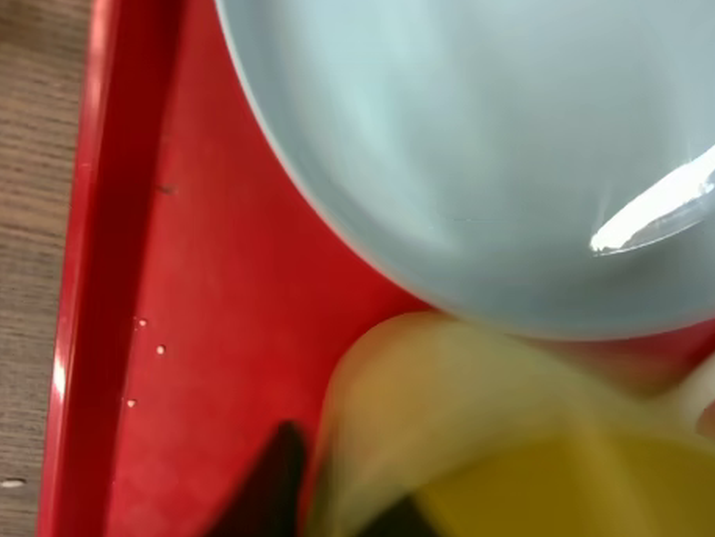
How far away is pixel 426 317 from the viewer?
0.150m

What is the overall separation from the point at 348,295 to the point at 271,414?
44 millimetres

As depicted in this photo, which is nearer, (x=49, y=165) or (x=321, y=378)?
(x=49, y=165)

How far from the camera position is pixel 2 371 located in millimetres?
139

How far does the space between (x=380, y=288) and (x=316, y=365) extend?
0.030 metres

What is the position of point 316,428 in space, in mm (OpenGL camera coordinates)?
(-13, -49, -155)

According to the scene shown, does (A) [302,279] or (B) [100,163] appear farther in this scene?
(A) [302,279]

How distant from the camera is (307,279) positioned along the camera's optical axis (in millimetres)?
142

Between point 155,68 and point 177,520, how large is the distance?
135 millimetres

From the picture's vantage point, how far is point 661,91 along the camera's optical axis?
137 millimetres

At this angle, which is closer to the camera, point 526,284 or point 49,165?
point 49,165

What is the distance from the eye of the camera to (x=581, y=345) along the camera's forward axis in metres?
0.156

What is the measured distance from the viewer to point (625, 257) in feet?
0.487

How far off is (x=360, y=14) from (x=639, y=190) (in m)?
0.090

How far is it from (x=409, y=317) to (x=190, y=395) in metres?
0.068

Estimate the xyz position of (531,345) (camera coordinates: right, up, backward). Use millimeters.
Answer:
(52, -23, -155)

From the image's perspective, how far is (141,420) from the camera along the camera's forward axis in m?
0.147

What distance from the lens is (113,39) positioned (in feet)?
0.346

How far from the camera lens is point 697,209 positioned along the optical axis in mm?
147

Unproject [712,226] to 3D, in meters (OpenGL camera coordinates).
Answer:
(0.101, 0.012, -0.148)

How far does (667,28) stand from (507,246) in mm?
68
